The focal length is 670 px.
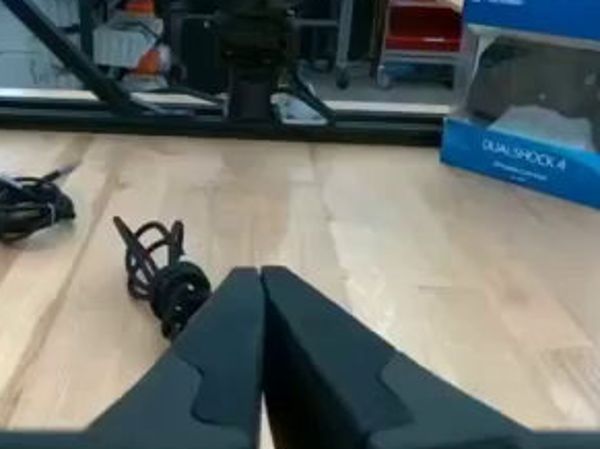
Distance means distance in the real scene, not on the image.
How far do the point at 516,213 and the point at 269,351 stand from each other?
1.851ft

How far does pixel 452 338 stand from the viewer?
16.80 inches

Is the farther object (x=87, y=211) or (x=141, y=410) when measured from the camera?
(x=87, y=211)

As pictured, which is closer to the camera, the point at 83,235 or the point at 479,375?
the point at 479,375

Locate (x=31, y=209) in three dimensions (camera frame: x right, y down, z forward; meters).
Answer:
(-0.209, -0.011, 0.489)

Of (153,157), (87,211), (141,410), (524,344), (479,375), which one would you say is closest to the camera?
(141,410)

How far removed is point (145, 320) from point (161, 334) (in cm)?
2.0

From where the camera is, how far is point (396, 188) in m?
0.651

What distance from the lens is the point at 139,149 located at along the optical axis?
68.8 cm

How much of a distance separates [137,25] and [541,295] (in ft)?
8.618

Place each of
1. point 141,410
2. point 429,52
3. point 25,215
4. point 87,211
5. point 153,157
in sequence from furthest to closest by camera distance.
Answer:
point 429,52, point 153,157, point 87,211, point 25,215, point 141,410

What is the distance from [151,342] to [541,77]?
0.450 m

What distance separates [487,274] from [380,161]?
0.235m

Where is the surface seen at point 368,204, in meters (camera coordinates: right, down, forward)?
(0.057, -0.018, 0.608)

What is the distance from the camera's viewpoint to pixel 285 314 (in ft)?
0.282

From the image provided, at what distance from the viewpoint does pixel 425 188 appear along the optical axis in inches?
25.86

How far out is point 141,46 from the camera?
2.730 m

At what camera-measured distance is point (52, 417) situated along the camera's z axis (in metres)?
0.321

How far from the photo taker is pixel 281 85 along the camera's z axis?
2.596 feet

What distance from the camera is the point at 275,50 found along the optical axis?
27.71 inches

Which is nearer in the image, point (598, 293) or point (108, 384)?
point (108, 384)

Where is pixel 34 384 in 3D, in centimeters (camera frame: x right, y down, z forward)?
(-14.2, 8.6, 34.0)

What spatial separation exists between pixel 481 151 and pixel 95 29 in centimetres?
230.4
